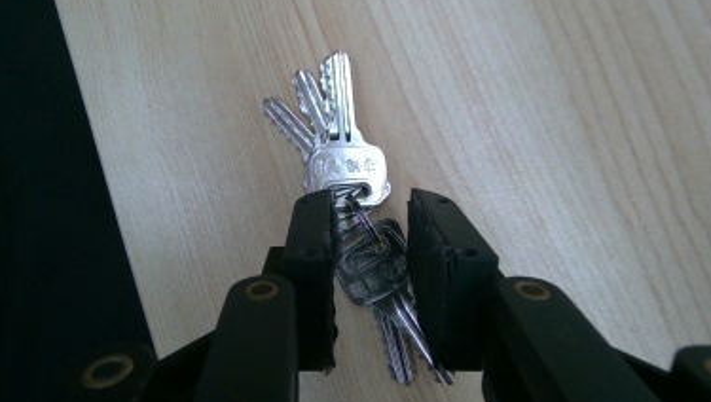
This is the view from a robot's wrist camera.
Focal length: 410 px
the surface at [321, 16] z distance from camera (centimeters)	14
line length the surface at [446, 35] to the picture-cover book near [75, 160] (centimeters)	no picture-cover book visible
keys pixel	[353, 220]
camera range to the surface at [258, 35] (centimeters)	14
